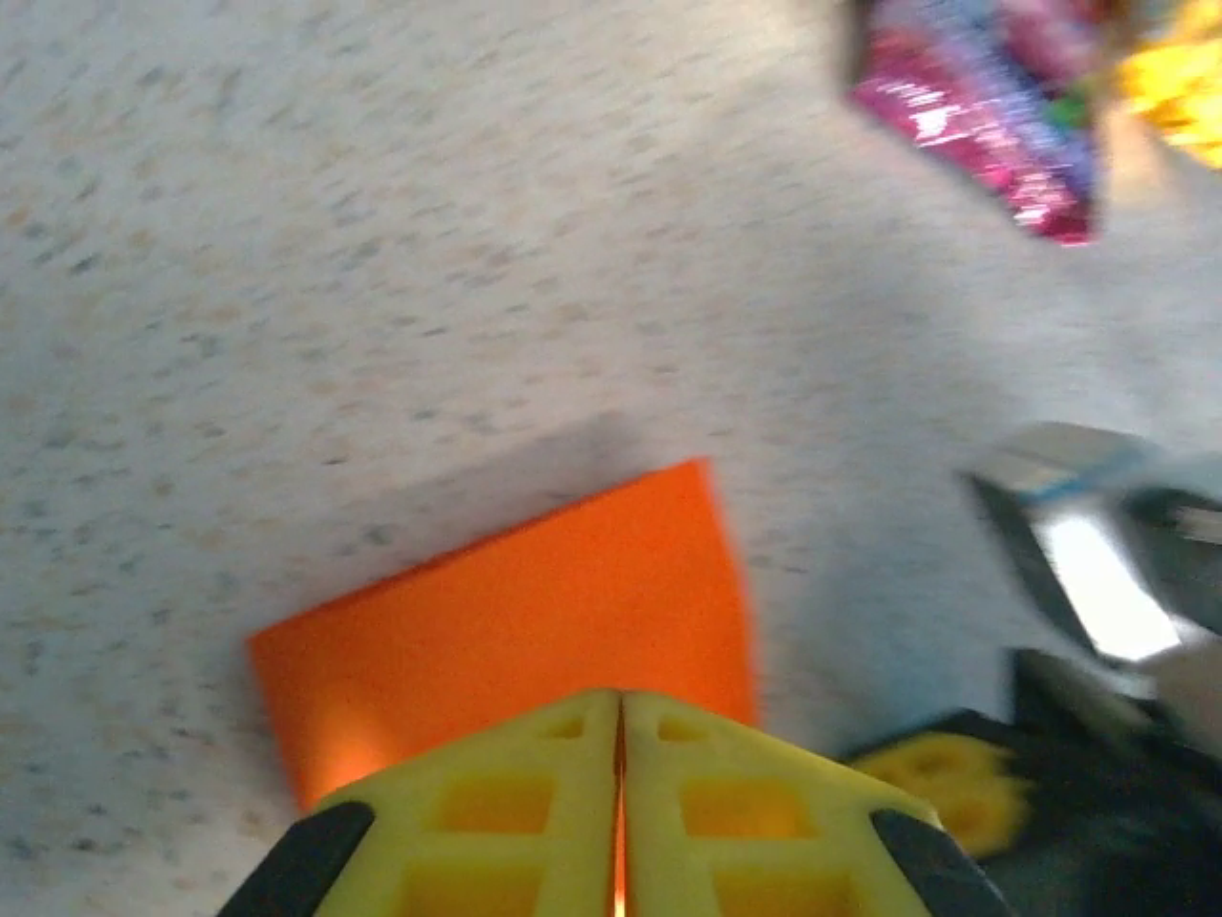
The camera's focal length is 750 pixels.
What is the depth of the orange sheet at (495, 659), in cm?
15.7
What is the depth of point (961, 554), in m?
0.236
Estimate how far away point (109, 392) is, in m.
0.123
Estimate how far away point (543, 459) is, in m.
0.163
